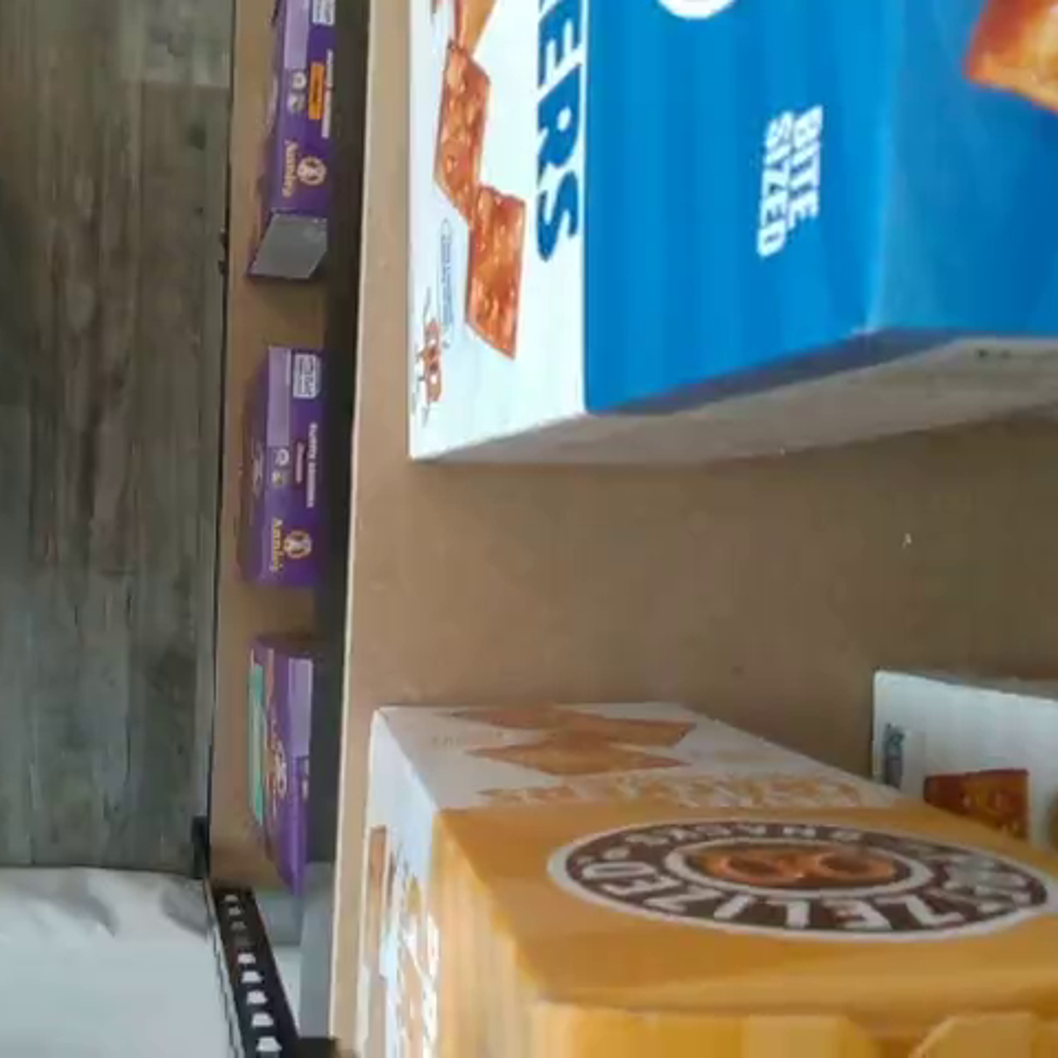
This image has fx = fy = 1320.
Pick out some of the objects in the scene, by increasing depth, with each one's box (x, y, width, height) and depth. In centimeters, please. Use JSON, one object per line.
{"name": "purple box", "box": [240, 346, 82, 243], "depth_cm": 76.5}
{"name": "purple box", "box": [249, 0, 86, 280], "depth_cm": 76.9}
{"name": "purple box", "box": [251, 637, 64, 256], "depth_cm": 78.5}

